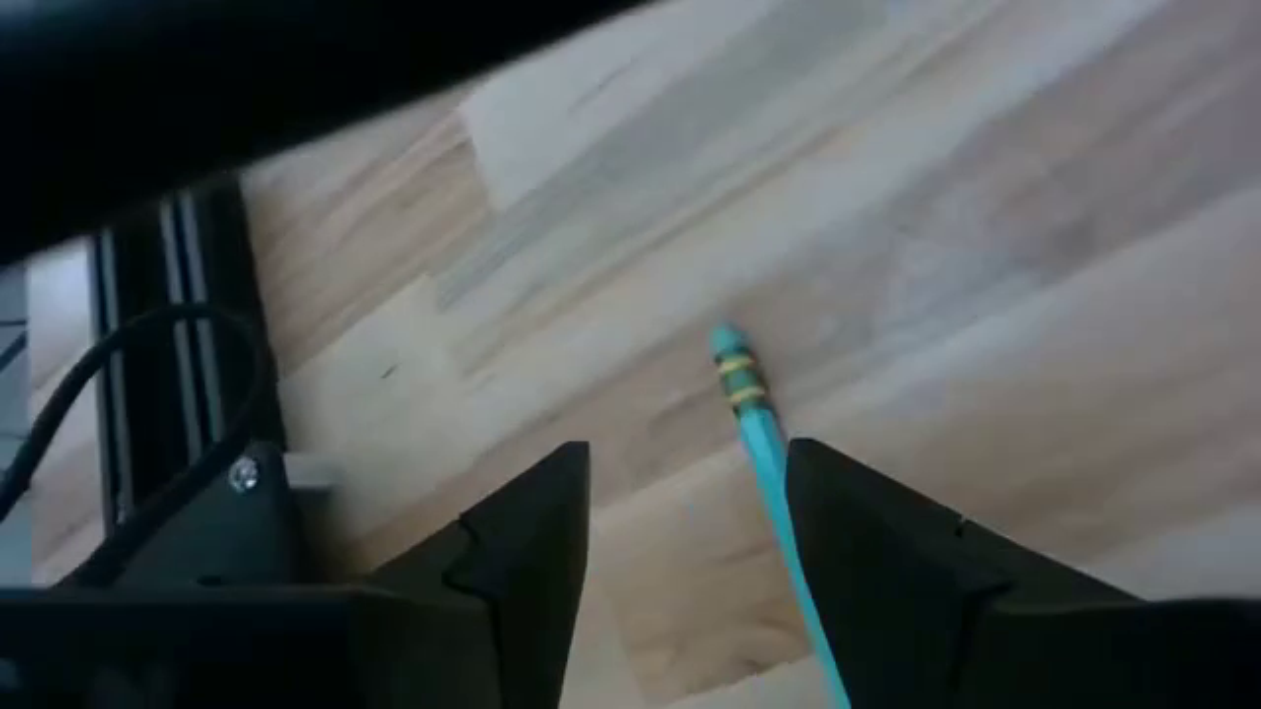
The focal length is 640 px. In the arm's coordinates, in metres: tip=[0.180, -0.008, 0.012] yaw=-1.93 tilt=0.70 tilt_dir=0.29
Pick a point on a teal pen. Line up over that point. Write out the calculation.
Teal pen: pixel (759, 426)
Where the gripper would land: (748, 473)
Error right in the image: about 0.003 m
Error up in the image: about 0.010 m
Image right, in the arm's axes = (cos(yaw), sin(yaw)) = (cos(-1.93), sin(-1.93)) = (-0.352, -0.936)
Image up, in the arm's axes = (-sin(yaw), cos(yaw)) = (0.936, -0.352)
Move = error right * image right + error up * image up = 0.003 * (-0.352, -0.936) + 0.010 * (0.936, -0.352) = (0.008, -0.006) m
Target = tip + move = (0.180, -0.008) + (0.008, -0.006) = (0.188, -0.014) m
Length of the move = sqrt(0.008^2 + (-0.006)^2) = 0.010 m
Already lined up (within 0.02 m)? 0.010 < 0.02, so yes
